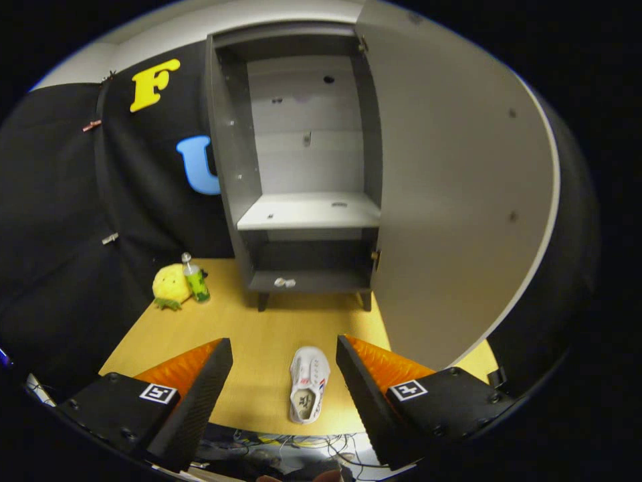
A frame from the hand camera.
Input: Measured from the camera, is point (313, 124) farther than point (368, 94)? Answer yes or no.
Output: yes
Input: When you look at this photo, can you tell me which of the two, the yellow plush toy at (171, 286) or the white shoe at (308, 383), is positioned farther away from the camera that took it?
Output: the yellow plush toy
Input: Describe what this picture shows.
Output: A gripper with black and orange fingers faces a grey cabinet on a wood-coloured surface, with a shoe, a yellow plush toy and a bottle nearby and large coloured letters on a black cloth behind.
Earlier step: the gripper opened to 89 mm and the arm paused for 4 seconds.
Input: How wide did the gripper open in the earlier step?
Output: The gripper opened to 89 mm.
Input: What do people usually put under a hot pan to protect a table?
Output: A trivet
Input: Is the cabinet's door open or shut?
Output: Wide open
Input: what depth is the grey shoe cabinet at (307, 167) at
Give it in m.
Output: 0.686 m
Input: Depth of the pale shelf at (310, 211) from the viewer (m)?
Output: 0.555 m
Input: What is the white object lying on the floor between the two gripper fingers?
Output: It is a white shoe.
